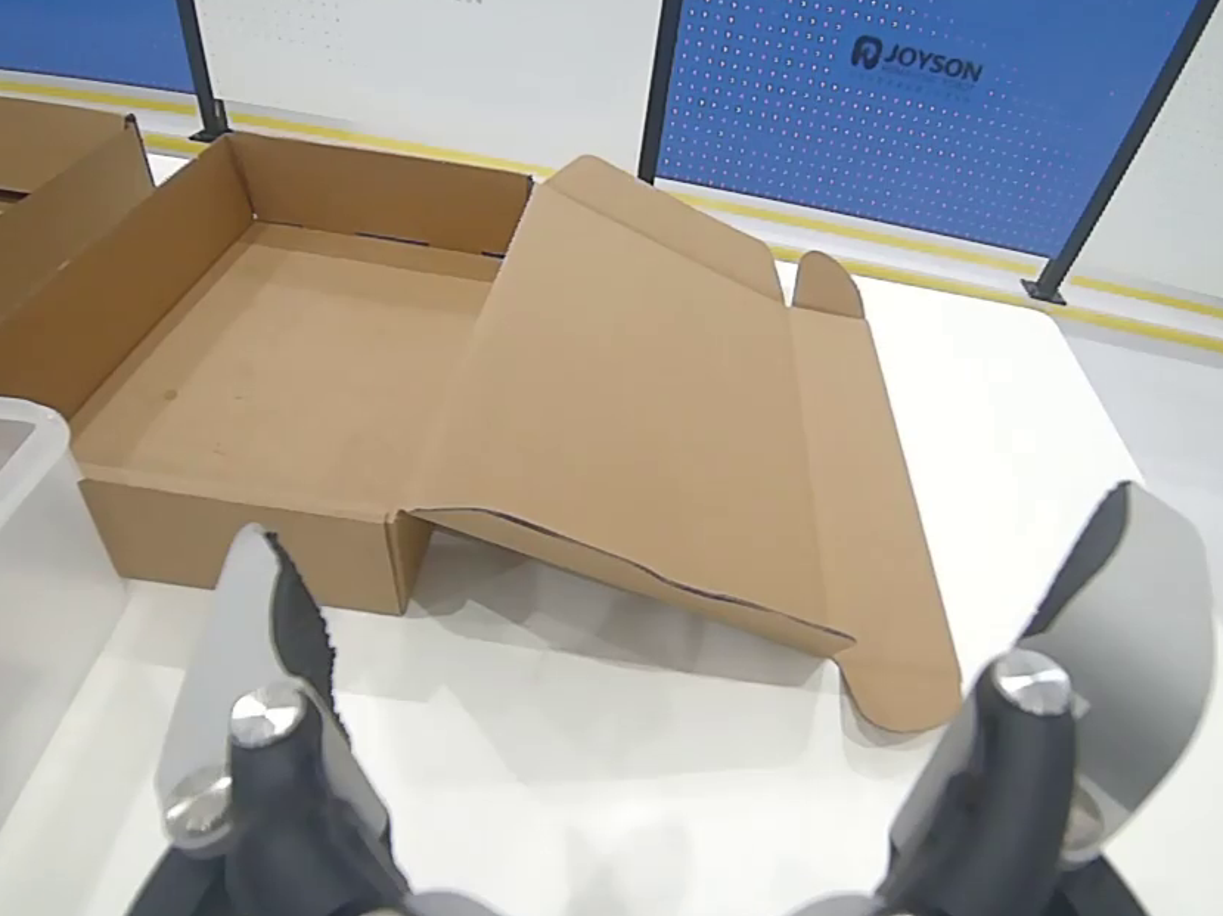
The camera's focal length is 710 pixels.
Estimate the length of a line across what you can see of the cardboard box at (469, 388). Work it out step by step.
Real size ≈ 48.0 cm
Endpoints: (33, 300), (906, 477)
Size in pixels = √((906 - 33)² + (477 - 300)²) = 891 px
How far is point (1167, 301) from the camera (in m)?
2.54
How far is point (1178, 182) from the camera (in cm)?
217.3
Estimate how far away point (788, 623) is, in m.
0.29
